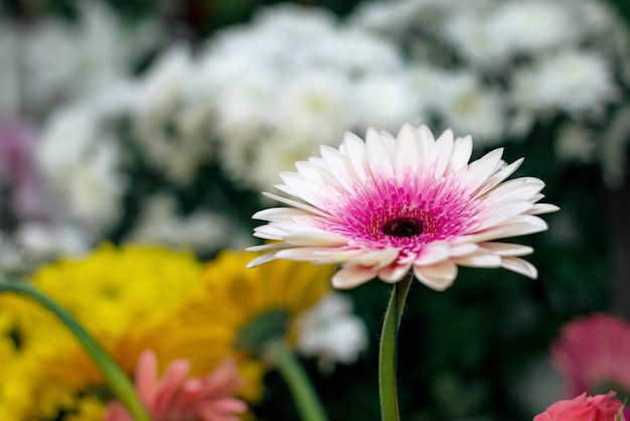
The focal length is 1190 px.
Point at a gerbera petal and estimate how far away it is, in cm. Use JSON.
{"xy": [317, 254], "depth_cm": 34.8}
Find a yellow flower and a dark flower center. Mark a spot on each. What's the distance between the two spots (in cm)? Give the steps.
Yellow flower: pixel (242, 313), depth: about 59.6 cm
Dark flower center: pixel (403, 227), depth: about 39.3 cm
Offset in the image plane: about 8.0 cm
Depth offset = 59.6 - 39.3 = 20.3 cm
Total distance = sqrt(offset in the image plane^2 + depth offset^2) = sqrt(8.0^2 + 20.3^2) = 21.8 cm
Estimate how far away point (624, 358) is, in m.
0.604
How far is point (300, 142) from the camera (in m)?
0.882
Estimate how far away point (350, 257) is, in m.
0.349
